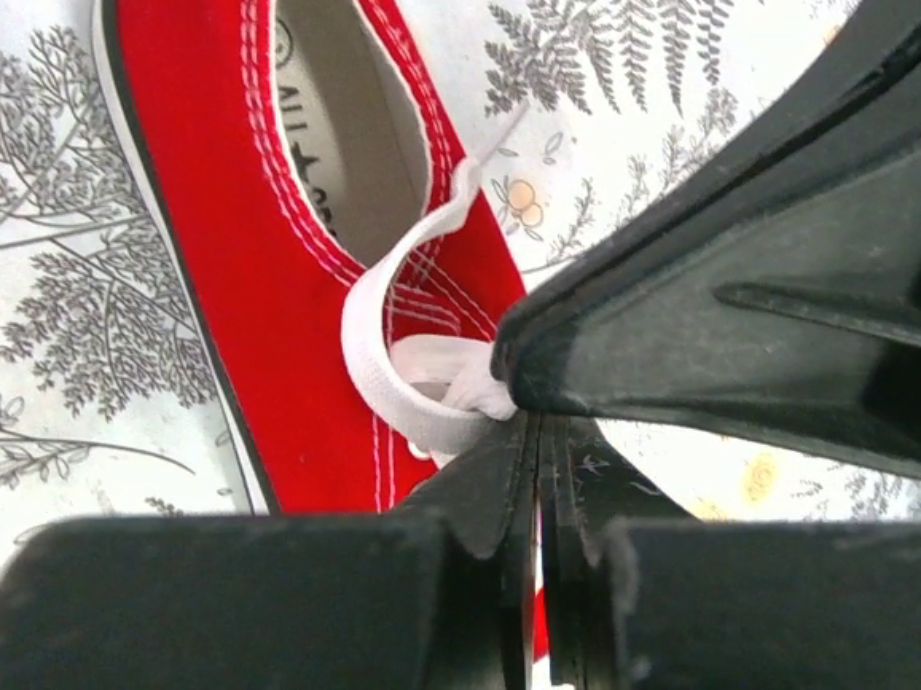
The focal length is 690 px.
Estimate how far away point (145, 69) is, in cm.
13.1
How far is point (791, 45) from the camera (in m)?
0.29
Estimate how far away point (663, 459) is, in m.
0.27
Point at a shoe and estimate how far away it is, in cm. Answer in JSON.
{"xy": [276, 212], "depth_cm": 12.5}
